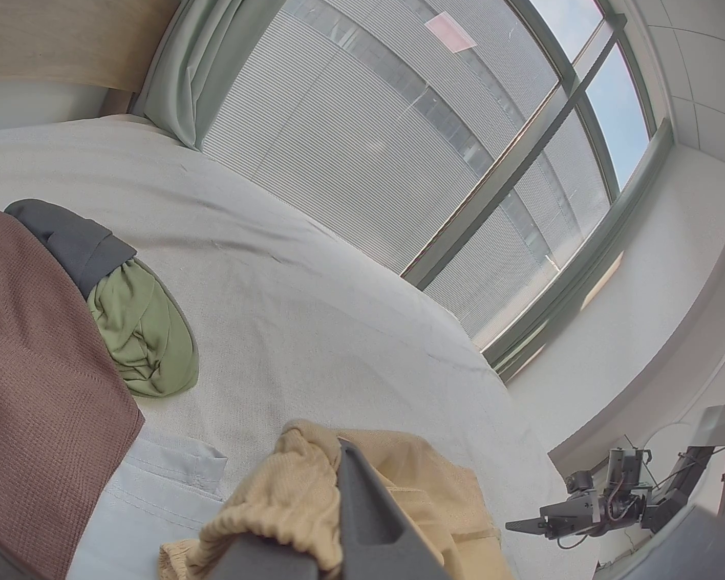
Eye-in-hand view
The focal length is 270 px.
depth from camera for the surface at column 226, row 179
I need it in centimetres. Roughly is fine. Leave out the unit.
77
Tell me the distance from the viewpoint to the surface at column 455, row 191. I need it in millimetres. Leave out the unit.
1431
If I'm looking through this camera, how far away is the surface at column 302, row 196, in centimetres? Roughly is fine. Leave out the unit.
120
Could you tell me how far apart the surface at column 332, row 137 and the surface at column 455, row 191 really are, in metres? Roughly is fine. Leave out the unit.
0.74
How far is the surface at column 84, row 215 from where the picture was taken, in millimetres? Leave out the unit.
227
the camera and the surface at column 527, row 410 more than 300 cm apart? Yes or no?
No
